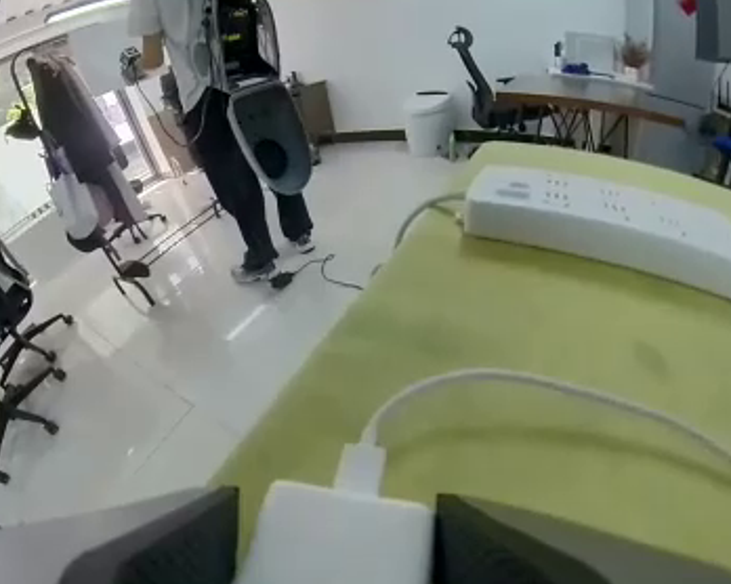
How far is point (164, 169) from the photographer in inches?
161.47

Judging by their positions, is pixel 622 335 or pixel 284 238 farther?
pixel 284 238

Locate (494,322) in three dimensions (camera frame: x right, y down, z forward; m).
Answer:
(0.069, 0.015, 0.164)

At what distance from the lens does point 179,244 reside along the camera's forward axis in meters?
2.24

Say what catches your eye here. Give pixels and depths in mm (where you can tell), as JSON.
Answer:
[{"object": "white cable", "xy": [606, 398]}, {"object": "person", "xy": [169, 11]}, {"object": "white power strip", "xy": [616, 225], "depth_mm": 175}]

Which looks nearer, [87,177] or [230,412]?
[230,412]

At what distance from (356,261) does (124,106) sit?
14.944ft

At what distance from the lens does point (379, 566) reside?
6.0 centimetres

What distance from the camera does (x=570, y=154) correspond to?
379 mm

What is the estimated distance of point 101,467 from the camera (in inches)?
33.95

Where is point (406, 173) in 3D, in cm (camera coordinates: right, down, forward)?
(34.3, -98.7, 260.1)

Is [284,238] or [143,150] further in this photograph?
[143,150]

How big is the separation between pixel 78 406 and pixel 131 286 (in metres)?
0.99

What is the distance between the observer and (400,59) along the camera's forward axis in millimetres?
2823

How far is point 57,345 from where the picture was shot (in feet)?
4.91

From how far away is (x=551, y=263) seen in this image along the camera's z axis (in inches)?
7.75

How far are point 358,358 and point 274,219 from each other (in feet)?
7.42

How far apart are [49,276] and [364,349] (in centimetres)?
406.9
